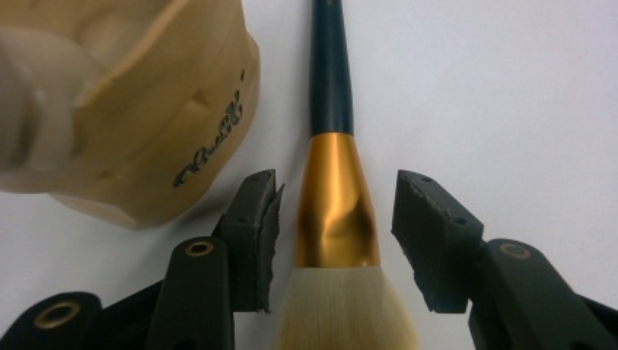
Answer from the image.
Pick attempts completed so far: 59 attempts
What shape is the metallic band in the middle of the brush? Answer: It is a tapered tube that gets wider toward the bristles.
Ranking point (266, 94) and the makeup brush located at (335, 203) by distance from the camera, which comes out farther? Answer: point (266, 94)
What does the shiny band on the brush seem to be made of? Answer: Shiny metal
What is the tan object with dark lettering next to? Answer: It is next to the brush, on its left side.
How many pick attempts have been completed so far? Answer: 59 attempts
How far away does point (182, 101) sit from the point where this was shot, in inches? Answer: 2.8 in
